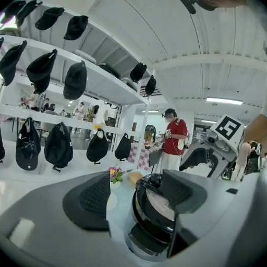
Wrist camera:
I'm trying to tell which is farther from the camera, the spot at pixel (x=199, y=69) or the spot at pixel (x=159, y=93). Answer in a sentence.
Of the pair the spot at pixel (x=199, y=69) and the spot at pixel (x=159, y=93), the one farther out is the spot at pixel (x=159, y=93).

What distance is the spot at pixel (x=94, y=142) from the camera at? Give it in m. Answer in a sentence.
The camera is separated from the spot at pixel (x=94, y=142) by 0.53m.

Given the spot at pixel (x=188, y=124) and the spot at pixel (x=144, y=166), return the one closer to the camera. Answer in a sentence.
Of the spot at pixel (x=188, y=124) and the spot at pixel (x=144, y=166), the lower depth value goes to the spot at pixel (x=144, y=166).

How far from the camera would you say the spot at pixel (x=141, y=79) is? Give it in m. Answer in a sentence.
The camera is separated from the spot at pixel (x=141, y=79) by 1.13m.

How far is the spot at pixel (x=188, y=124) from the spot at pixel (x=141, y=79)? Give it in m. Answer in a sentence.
The real-world distance between the spot at pixel (x=188, y=124) and the spot at pixel (x=141, y=79) is approximately 3.83m.

